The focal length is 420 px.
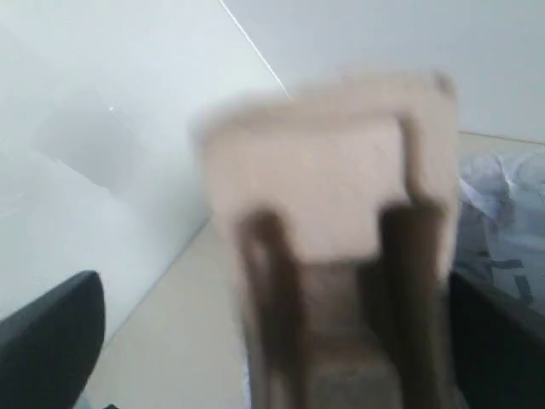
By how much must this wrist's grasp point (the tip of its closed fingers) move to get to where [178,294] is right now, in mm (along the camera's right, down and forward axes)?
(-169, 163, 646)

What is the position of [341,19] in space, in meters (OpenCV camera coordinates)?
(0.092, -0.220, 0.552)

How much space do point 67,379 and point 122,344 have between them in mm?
746

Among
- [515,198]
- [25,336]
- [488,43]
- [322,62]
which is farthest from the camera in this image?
[322,62]

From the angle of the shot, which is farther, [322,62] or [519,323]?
[322,62]

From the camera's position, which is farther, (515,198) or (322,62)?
(322,62)

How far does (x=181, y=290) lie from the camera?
0.768 metres

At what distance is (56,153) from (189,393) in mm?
395

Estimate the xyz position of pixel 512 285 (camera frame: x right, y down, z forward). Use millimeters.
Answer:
(182, 74, 320)

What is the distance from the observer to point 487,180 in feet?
0.910

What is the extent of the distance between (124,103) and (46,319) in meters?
0.610

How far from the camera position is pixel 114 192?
0.683 metres

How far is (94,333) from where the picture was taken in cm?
11.7

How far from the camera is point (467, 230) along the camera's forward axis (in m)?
0.326

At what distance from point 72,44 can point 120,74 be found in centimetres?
7.5

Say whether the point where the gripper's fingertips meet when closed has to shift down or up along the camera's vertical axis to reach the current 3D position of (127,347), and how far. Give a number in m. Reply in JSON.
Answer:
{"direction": "down", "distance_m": 0.255}

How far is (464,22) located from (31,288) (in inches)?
26.89

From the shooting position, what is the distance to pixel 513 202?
274 millimetres

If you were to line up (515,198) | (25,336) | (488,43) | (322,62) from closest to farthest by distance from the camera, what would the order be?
1. (25,336)
2. (515,198)
3. (488,43)
4. (322,62)

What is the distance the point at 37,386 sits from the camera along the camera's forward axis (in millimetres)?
92

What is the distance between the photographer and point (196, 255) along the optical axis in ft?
2.657

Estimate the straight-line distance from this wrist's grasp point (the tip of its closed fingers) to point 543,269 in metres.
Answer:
0.262

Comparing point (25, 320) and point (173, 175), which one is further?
point (173, 175)

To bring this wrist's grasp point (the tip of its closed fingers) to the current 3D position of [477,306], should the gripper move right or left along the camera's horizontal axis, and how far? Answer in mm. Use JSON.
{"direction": "right", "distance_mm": 50}

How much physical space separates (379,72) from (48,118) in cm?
47.4

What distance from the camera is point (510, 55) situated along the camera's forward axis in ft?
1.447

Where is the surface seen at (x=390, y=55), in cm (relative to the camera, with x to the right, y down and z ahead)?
(15.7, -17.3, 55.7)
